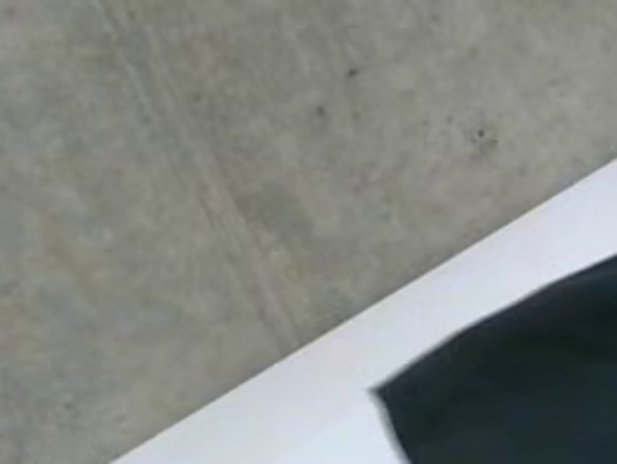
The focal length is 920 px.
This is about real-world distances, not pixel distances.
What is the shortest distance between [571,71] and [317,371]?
1.114 ft

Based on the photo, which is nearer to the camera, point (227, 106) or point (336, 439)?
point (336, 439)

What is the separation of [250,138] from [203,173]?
0.043 m

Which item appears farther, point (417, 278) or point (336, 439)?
point (417, 278)

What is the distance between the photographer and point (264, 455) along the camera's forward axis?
53.8 centimetres

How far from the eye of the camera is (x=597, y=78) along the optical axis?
0.762m

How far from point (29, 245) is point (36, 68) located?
0.122 metres

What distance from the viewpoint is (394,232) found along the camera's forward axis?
72.4cm

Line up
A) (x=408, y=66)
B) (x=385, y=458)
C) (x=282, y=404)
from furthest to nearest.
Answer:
(x=408, y=66) → (x=282, y=404) → (x=385, y=458)

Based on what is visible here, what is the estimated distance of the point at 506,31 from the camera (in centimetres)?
73.7

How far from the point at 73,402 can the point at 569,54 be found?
0.475 metres

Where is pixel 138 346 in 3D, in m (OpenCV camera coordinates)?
(-0.119, 0.080, 0.681)

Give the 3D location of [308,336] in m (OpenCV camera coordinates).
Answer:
(0.002, 0.078, 0.712)

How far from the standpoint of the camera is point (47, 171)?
0.656 metres

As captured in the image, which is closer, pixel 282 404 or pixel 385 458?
pixel 385 458

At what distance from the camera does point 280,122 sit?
696mm

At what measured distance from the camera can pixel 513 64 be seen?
2.431ft

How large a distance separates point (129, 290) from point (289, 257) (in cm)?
11.8

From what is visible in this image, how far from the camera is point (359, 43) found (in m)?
0.707

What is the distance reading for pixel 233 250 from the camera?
693 millimetres

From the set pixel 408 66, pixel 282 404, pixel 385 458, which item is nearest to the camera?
pixel 385 458

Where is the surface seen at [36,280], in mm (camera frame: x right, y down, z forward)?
(-184, 32, 660)

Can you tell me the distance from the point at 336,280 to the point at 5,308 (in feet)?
0.766
